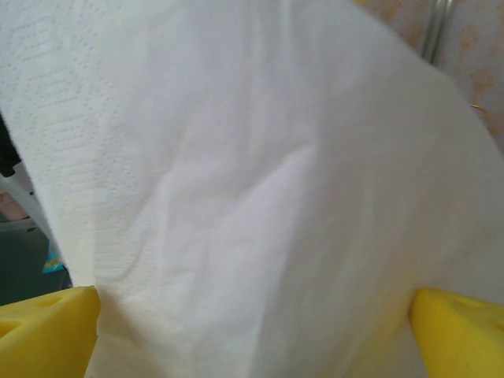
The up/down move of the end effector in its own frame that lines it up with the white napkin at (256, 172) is 40 mm up.
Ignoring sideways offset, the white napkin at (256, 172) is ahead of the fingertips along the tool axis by 6 mm.
